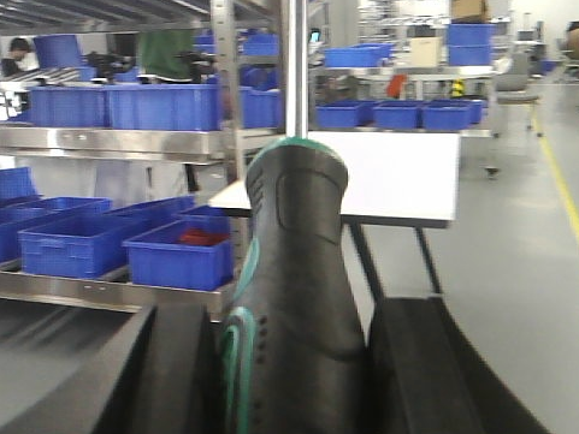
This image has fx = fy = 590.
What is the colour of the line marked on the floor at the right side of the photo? The line on the floor is yellow.
Camera-to-point (406, 410) range (inches)? Digits only. 3.2
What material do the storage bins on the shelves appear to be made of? The storage bins appear to be made of plastic.
Relative to the camera, is point (288, 344) nearer than the steel rack at pixel (163, 138)? Yes or no? Yes
Check which of point (53, 204) and point (230, 311) is farther from the camera. point (53, 204)
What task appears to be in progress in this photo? The gripper appears to be holding a dark object with a thin shaft upright in front of the camera.
